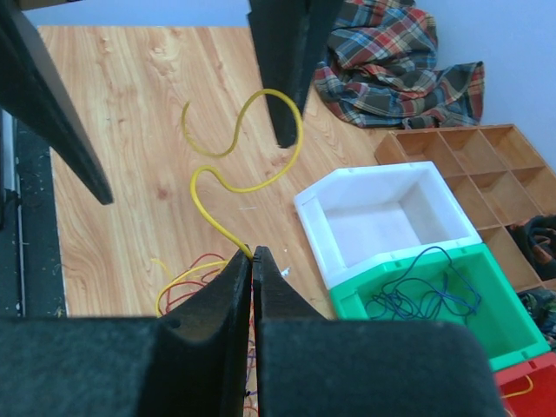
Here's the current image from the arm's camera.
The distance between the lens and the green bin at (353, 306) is fifteen inches.
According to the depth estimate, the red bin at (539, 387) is fifteen inches from the camera.
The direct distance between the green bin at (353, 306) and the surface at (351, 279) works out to one inch.
